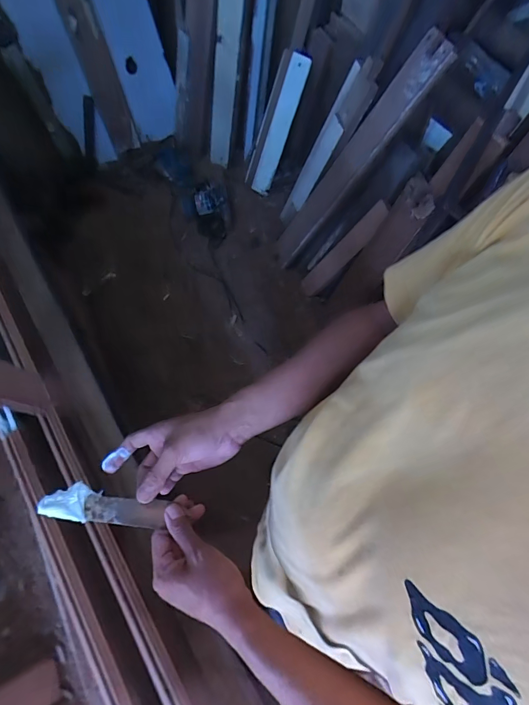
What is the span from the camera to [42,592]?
1.072 m

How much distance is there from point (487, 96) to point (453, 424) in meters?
1.352

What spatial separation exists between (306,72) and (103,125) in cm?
109.5

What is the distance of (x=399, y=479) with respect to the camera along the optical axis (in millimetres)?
244

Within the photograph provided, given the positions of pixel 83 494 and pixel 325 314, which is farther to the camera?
pixel 325 314

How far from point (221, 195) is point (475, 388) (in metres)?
1.767

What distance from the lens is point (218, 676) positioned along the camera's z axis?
0.651 meters

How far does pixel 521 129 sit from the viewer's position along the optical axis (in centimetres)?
93.1

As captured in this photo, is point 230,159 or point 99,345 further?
point 230,159

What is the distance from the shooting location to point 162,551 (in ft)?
1.366

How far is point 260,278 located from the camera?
1652 millimetres

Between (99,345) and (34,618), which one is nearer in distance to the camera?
(34,618)

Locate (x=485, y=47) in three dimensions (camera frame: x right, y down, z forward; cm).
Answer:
(65.6, -90.5, 110.6)

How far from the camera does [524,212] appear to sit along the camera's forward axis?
254 mm

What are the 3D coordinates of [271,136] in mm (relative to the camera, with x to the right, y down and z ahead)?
(29, -939, 1619)

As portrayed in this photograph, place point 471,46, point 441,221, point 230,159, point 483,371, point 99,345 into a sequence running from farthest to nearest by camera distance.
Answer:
point 230,159, point 99,345, point 471,46, point 441,221, point 483,371

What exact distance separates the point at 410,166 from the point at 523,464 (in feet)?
4.293

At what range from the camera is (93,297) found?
64.29 inches

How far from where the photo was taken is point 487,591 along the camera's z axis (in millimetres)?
170

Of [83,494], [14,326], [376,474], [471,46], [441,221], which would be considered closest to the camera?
[376,474]

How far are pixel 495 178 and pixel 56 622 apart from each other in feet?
5.361

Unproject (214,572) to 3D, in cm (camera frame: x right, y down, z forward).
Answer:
(-5.3, 23.2, 39.4)

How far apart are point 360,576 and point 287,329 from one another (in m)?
1.430
